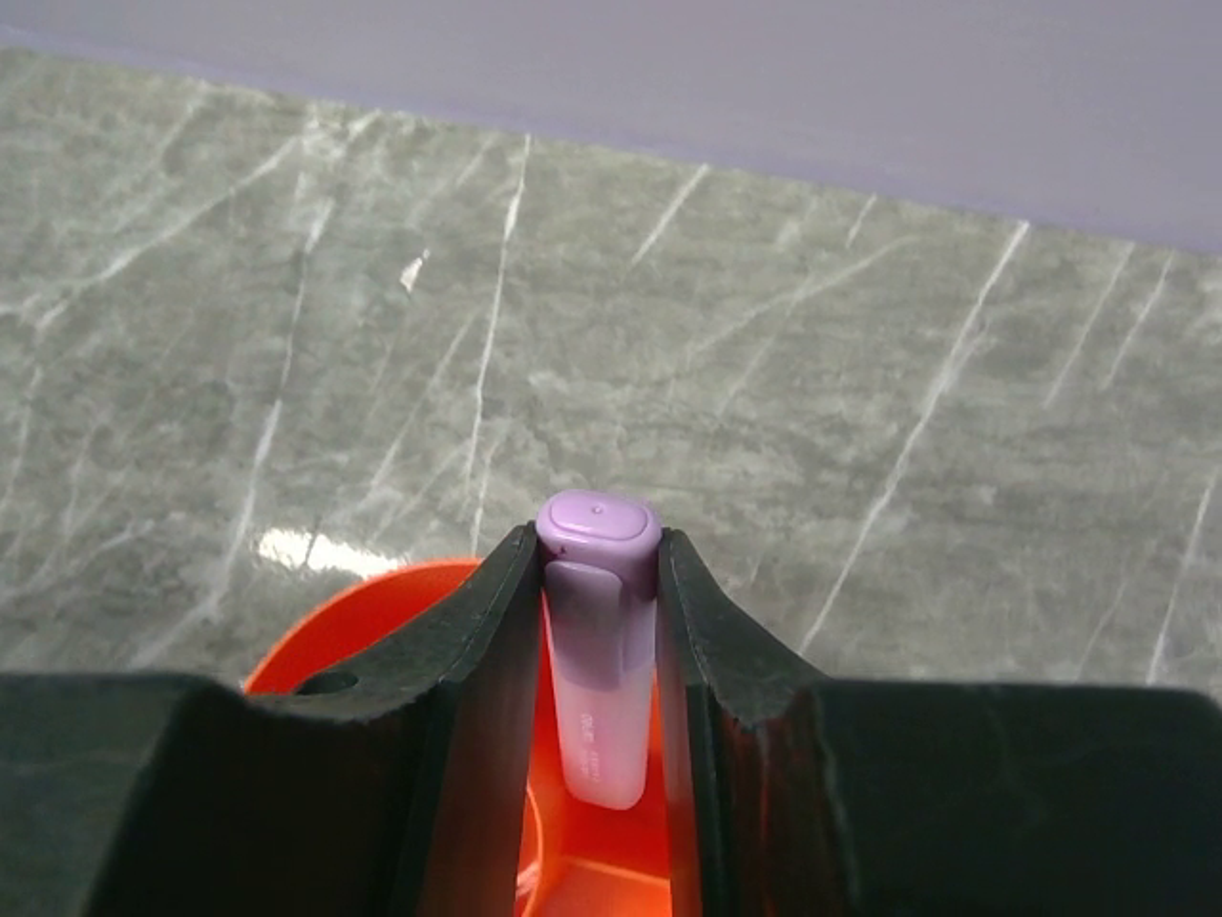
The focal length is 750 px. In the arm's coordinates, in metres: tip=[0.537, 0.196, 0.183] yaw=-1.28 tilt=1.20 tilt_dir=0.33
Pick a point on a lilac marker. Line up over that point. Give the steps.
Lilac marker: at (600, 539)
Spot straight below the gripper: (598, 547)
Error right in the image ≈ 0.003 m
Error up in the image ≈ -0.002 m
Image right, in the arm's axes = (cos(yaw), sin(yaw)) = (cos(-1.28), sin(-1.28)) = (0.287, -0.958)
Image up, in the arm's axes = (-sin(yaw), cos(yaw)) = (0.958, 0.287)
Move = error right × image right + error up × image up = 0.003 × (0.287, -0.958) + (-0.002) × (0.958, 0.287) = (-0.001, -0.003) m
Target = tip + move = (0.537, 0.196) + (-0.001, -0.003) = (0.536, 0.193) m
Length of the move = √((-0.001)² + (-0.003)²) = 0.003 m
Lined up before moving (within 0.02 m)? 0.003 < 0.02, so yes
